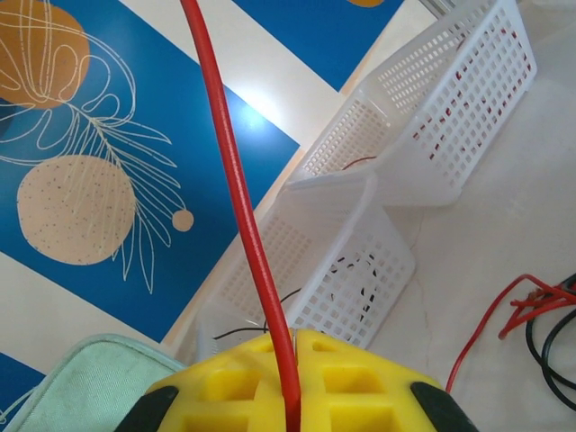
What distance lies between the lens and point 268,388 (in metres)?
0.064

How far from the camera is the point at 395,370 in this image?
0.225 ft

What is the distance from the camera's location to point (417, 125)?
0.304 metres

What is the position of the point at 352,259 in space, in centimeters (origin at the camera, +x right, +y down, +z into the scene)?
(5.4, 3.7, 29.9)

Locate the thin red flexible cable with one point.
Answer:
[236,180]

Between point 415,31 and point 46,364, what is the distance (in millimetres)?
873

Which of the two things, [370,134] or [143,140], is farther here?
[370,134]

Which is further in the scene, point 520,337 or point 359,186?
point 359,186

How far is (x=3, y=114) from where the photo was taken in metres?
0.519

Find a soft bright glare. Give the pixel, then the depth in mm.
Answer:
(261, 103), 617 mm

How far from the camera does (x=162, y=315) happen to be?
585 mm

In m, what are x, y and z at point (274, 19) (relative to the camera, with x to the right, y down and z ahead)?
(-0.026, -0.345, 0.618)

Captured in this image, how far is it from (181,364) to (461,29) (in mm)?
515

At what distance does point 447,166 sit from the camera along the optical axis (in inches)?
13.44

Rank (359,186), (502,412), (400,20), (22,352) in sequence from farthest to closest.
(400,20) > (22,352) > (359,186) > (502,412)

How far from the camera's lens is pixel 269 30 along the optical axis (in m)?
0.617

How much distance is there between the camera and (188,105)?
0.586m

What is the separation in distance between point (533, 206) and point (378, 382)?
282 mm

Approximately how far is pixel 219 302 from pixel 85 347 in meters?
0.252
